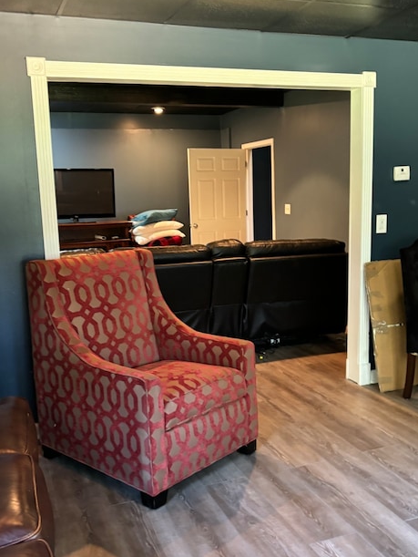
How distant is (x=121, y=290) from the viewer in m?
3.04

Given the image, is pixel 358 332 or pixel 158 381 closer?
pixel 158 381

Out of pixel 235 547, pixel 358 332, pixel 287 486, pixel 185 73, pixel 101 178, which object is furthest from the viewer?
pixel 101 178

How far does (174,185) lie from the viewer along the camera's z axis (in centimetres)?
846

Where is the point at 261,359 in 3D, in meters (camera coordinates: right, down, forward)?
(0.43, 0.66, 4.45)

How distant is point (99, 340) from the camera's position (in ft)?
9.48

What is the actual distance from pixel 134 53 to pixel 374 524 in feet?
8.56

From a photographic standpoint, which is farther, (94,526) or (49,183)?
(49,183)

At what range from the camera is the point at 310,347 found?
4.75 metres

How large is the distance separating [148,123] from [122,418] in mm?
6526

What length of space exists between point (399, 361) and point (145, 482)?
2036mm

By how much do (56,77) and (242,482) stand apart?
2.26 m

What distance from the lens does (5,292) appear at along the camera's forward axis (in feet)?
9.81

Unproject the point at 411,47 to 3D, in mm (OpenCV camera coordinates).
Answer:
(1344, -1532, 3624)

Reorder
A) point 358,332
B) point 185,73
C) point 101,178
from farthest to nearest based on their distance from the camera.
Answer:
1. point 101,178
2. point 358,332
3. point 185,73

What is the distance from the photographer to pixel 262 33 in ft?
10.7

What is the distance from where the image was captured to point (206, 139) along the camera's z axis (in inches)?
340

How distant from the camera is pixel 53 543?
5.52 feet

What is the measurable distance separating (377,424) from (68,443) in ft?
5.71

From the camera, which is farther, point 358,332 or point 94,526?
point 358,332

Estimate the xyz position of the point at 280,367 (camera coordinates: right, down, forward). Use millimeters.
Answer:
(559, 692, 4260)

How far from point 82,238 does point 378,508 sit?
6.28 meters

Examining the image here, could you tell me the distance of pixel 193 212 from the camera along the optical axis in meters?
7.81
